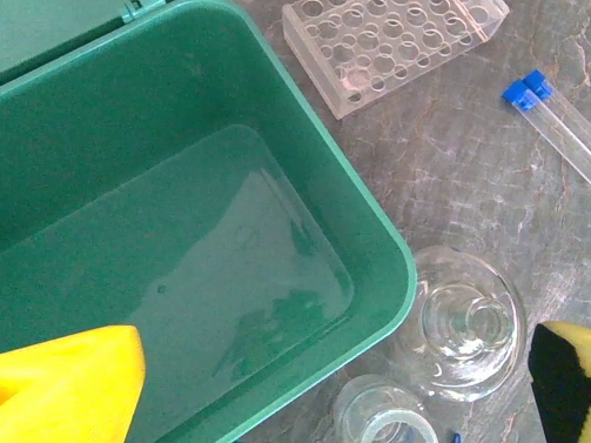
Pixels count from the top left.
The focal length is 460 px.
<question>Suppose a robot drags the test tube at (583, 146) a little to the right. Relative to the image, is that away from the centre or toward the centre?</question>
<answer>away from the centre</answer>
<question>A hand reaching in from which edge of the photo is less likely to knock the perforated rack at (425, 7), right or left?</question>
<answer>left</answer>
